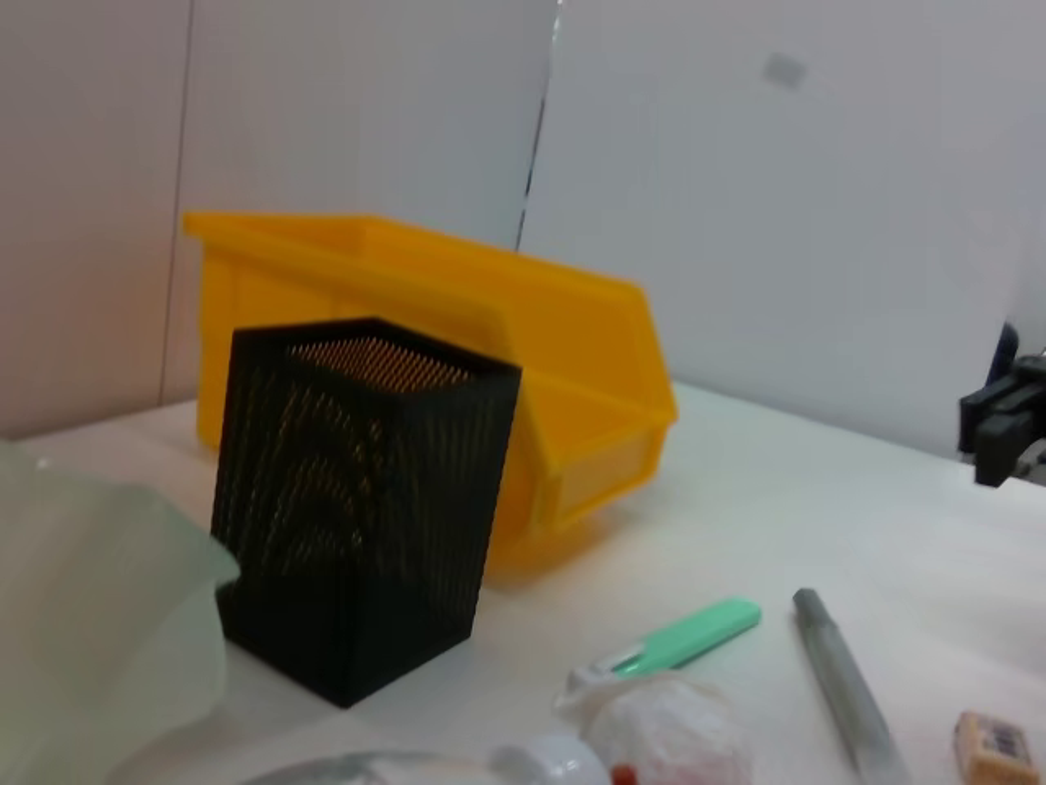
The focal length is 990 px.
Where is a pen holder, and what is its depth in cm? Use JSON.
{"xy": [362, 499], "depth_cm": 30.1}
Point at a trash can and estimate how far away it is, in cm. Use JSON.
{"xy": [572, 362], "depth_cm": 52.0}
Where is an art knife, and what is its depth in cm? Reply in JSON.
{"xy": [679, 640], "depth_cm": 38.5}
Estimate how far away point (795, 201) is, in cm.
78.2
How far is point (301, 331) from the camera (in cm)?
34.8
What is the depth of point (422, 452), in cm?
30.6
